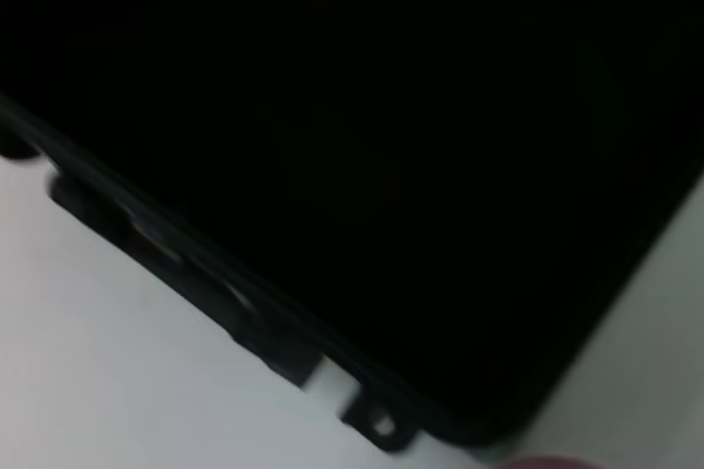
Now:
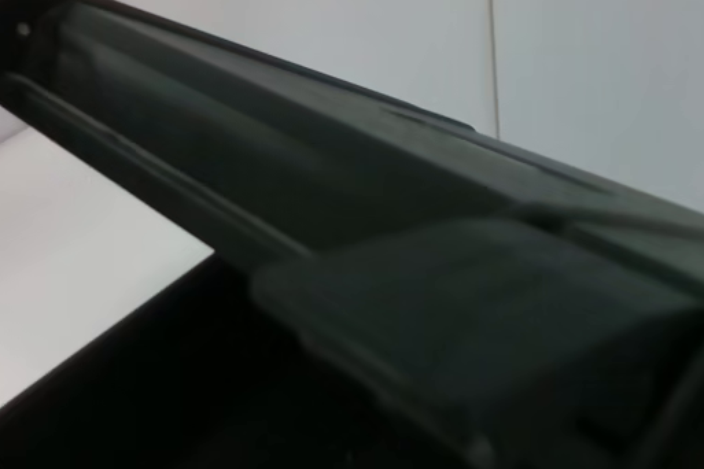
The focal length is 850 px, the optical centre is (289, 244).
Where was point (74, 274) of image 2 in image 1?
out of view
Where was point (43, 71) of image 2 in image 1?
out of view
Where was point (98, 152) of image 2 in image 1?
out of view
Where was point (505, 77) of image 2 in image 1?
out of view
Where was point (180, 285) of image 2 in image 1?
out of view
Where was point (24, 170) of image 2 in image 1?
out of view
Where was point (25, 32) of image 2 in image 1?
out of view
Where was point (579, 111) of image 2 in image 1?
out of view
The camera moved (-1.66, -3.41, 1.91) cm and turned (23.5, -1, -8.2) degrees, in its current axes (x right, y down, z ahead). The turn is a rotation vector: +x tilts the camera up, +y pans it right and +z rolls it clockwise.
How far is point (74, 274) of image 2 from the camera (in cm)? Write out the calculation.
In image 1: out of view, so can't triangulate
Estimated depth ≈ 52.8 cm
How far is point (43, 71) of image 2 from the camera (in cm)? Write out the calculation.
In image 1: out of view, so can't triangulate
Estimated depth ≈ 18.1 cm
